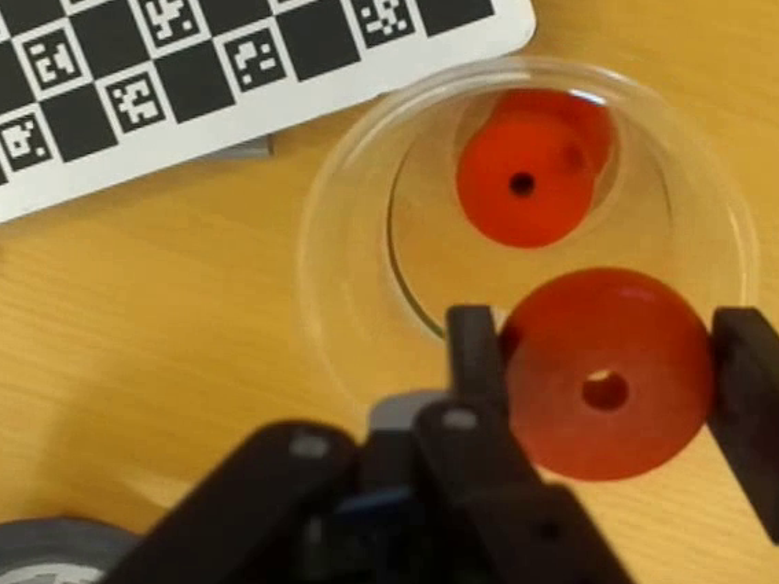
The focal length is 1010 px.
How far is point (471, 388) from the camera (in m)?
0.136
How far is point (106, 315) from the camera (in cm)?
35.0
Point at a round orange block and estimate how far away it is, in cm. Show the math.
Pixel: (601, 335)
Edges: (596, 270), (622, 477)
Size in the image = sqrt((622 - 596)**2 + (477 - 270)**2) = 209 px
Actual size ~ 3.6 cm
Distance from the camera = focal length * actual size / size in the image = 1010 * 3.6 / 209 = 17.4 cm
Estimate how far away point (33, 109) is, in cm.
30.7
